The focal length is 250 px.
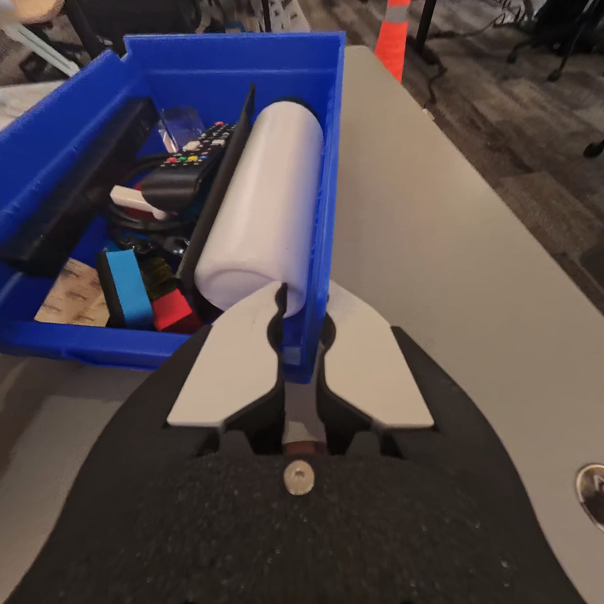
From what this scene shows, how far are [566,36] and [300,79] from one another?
10.215ft

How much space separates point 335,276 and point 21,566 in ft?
0.833

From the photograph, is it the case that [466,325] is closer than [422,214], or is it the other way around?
[466,325]

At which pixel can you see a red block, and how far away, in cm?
(171, 310), 16.5 cm

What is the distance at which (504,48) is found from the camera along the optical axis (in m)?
2.078

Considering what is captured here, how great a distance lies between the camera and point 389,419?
0.064m

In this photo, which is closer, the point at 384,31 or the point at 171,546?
the point at 171,546

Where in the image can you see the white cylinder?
(261, 202)

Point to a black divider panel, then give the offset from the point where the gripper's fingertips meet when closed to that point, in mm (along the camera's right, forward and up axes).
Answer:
(222, 183), offset (-52, 23, 68)

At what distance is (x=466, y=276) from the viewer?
212 mm

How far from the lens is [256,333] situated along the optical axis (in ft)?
0.296

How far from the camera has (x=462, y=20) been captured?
8.012 feet

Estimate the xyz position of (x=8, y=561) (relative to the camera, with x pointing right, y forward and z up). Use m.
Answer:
(-0.157, 0.135, -0.138)

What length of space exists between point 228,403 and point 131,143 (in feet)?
0.867

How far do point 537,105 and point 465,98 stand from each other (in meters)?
0.431

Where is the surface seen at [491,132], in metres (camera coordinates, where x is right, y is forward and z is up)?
(1.115, 1.491, 0.999)

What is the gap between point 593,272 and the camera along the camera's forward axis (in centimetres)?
97.1

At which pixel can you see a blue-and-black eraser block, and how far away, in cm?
(127, 287), 15.7 cm

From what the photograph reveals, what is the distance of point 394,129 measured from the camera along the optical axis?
331 mm

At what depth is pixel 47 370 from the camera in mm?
187

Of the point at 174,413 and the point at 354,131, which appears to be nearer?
the point at 174,413
